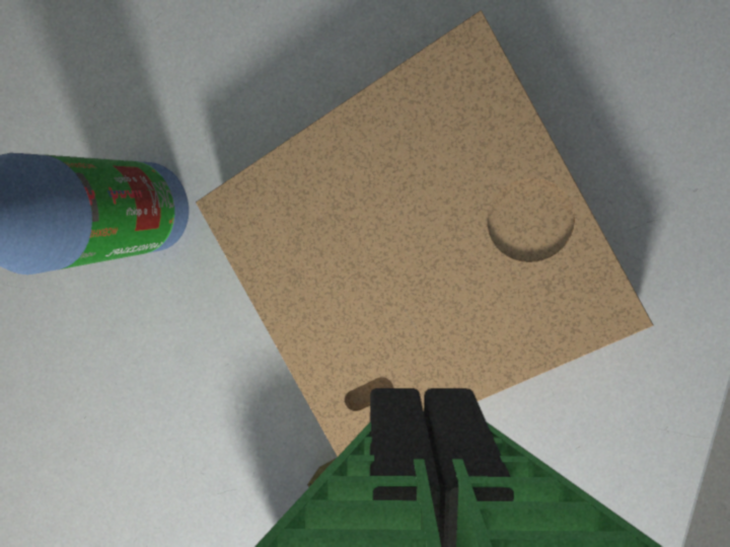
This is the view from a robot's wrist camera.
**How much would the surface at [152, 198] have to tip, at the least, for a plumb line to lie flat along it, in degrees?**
0

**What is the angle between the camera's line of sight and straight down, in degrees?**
17

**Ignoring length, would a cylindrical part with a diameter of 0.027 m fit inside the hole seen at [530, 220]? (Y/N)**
Y

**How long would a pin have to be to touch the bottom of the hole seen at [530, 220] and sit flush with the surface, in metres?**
0.003

